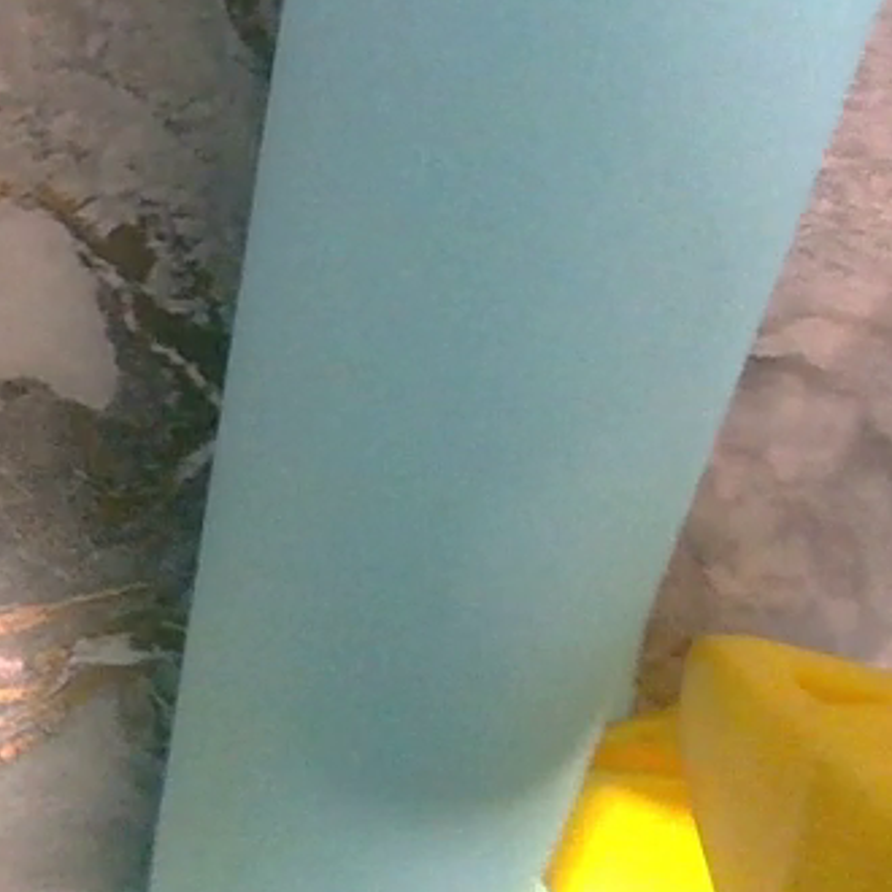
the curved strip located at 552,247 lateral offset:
1.7 centimeters to the right
